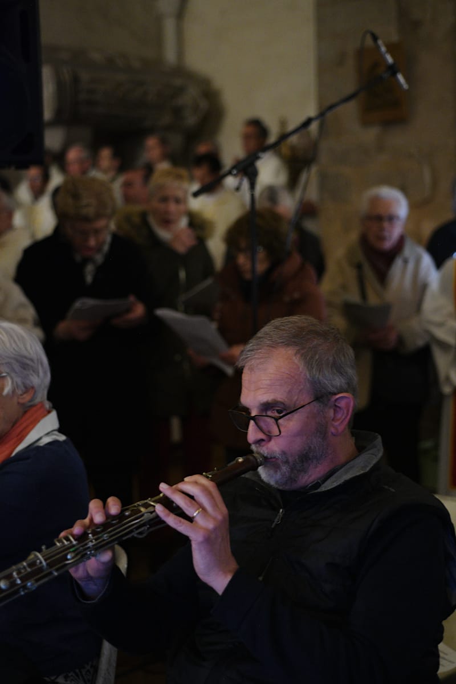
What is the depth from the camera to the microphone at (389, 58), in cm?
308.8
